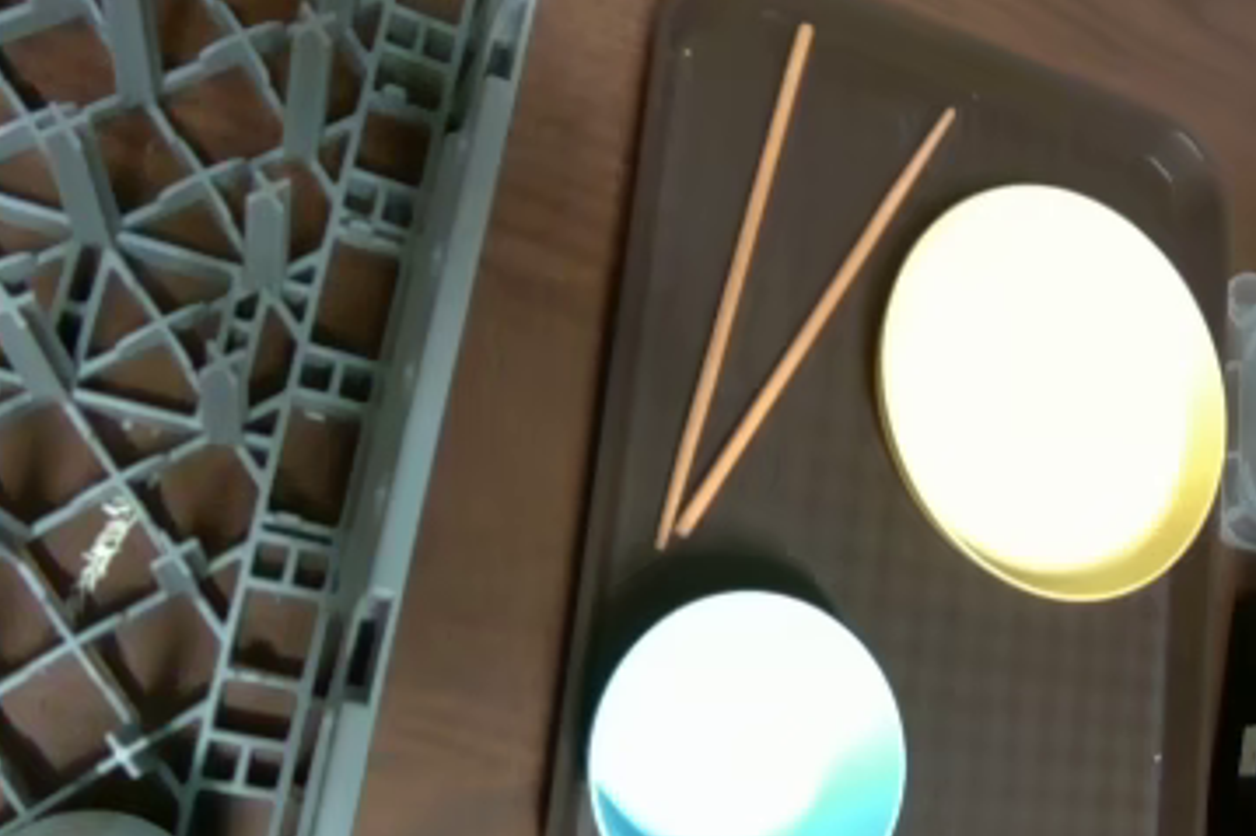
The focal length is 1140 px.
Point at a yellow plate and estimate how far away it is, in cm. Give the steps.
Location: (1051, 400)
Edges: (1051, 190), (1051, 596)
Size in the image = 596 - 190 = 406 px
Physical size ≈ 18.5 cm
Depth = focal length × physical size / size in the image = 1140 × 18.5 / 406 = 51.9 cm
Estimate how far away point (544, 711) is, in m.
0.43
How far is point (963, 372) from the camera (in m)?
0.51
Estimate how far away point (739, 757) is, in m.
0.44
